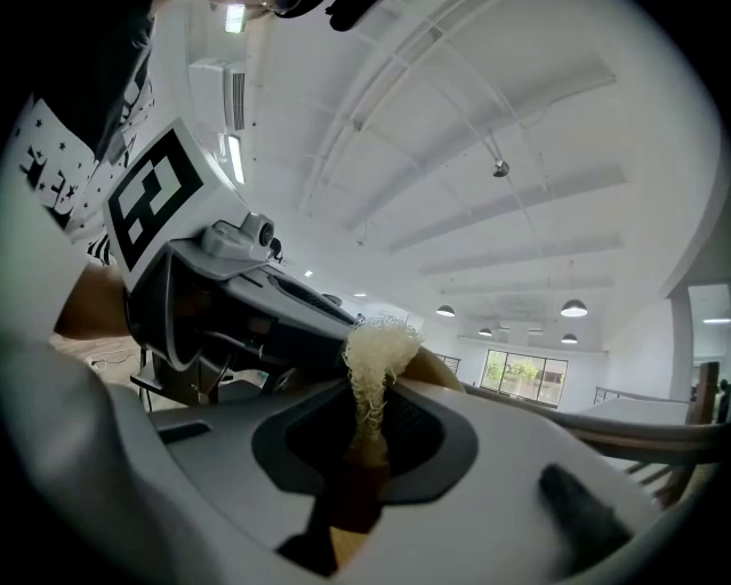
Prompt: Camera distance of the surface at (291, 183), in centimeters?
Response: 335.3

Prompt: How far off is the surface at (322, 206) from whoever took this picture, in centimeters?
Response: 413.8

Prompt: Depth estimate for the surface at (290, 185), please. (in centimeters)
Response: 342.4

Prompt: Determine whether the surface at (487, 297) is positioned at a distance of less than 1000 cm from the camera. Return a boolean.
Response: true

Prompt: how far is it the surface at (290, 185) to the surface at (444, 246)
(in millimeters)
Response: 4174

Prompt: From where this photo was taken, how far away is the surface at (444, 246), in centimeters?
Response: 439.8

